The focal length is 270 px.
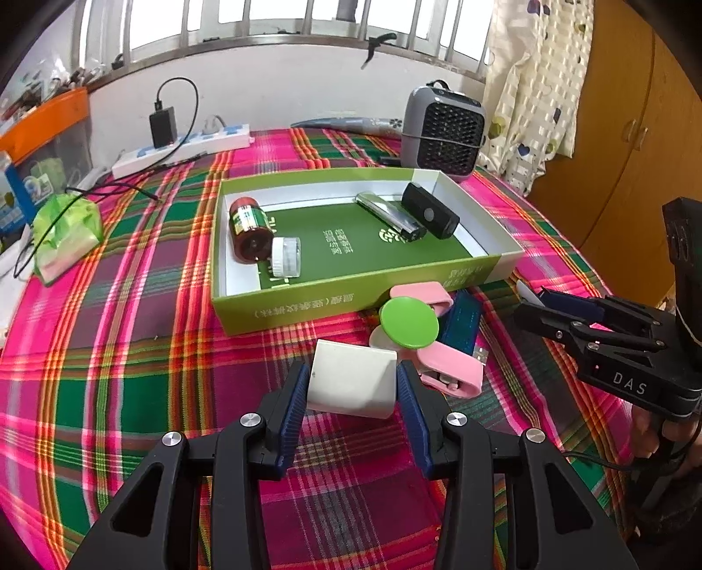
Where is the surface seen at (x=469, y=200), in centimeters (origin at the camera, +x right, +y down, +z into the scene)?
(12.3, -10.1, 24.7)

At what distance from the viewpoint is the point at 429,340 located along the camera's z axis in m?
0.14

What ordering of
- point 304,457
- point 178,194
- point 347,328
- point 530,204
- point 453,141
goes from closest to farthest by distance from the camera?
point 304,457 < point 347,328 < point 178,194 < point 453,141 < point 530,204

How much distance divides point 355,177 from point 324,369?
20.7 cm

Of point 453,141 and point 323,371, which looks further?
point 453,141

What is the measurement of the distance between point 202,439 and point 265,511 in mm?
62

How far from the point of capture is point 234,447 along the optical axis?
2.47 inches

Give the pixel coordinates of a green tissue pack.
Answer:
[66, 237]

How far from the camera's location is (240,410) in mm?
126

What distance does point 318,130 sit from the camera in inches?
17.78

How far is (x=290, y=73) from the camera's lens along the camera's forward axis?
1.454 ft

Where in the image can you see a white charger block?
(351, 386)

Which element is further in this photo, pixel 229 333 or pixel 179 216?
pixel 179 216

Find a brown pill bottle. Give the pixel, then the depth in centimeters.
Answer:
(248, 228), 17.1 centimeters

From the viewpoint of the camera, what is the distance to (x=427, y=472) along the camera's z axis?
0.06 m

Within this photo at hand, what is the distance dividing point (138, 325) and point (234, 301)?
91 millimetres

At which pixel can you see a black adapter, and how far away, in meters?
[163, 128], 0.293 meters

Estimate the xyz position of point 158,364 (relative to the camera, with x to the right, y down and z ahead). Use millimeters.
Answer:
(-118, 41, 132)

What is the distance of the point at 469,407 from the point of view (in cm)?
14.1

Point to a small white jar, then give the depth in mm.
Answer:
[286,257], 170 mm

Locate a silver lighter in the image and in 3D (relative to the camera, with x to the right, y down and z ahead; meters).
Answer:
[391, 217], at (0.038, -0.074, 0.239)

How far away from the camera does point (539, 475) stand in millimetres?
46

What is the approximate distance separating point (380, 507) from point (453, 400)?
0.07 m
